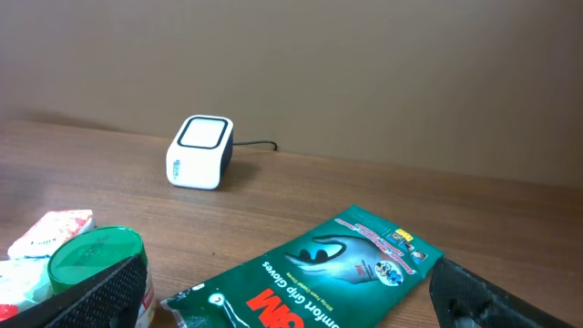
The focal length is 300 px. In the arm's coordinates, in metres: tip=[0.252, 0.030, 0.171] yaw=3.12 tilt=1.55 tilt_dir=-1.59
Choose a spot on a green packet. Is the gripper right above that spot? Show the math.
Green packet: at (331, 281)
Spot straight below the gripper: below the image
Offset right in the image: about 0.055 m
Offset up in the image: about 0.153 m
Image right, in the arm's axes = (cos(yaw), sin(yaw)) = (cos(3.12), sin(3.12)) = (-1.000, 0.022)
Image up, in the arm's axes = (-sin(yaw), cos(yaw)) = (-0.022, -1.000)
Move = offset right * image right + offset up * image up = 0.055 * (-1.000, 0.022) + 0.153 * (-0.022, -1.000) = (-0.058, -0.152) m
New position = tip + move = (0.252, 0.030) + (-0.058, -0.152) = (0.194, -0.122) m
Distance to move = sqrt((-0.058)^2 + (-0.152)^2) = 0.163 m
Lined up (within 0.02 m)? 0.163 >= 0.02, so no
